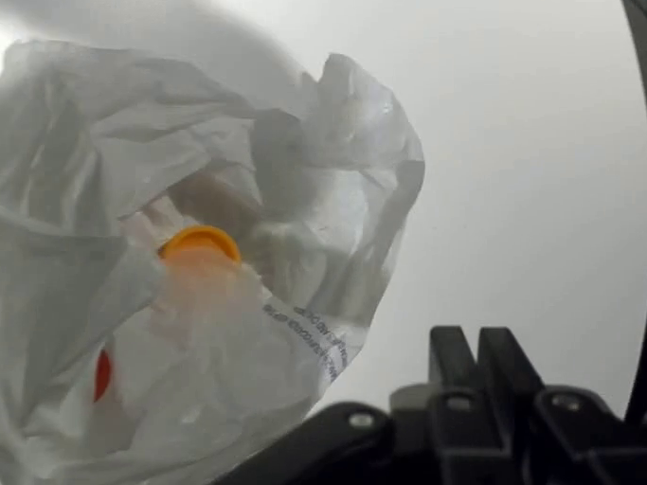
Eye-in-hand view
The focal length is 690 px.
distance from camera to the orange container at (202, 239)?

~44.1 cm

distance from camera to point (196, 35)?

~50.3 cm

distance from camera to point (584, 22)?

~70.1 cm

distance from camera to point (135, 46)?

~48.3 cm

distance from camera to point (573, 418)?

~12.0 cm

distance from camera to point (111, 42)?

~47.4 cm

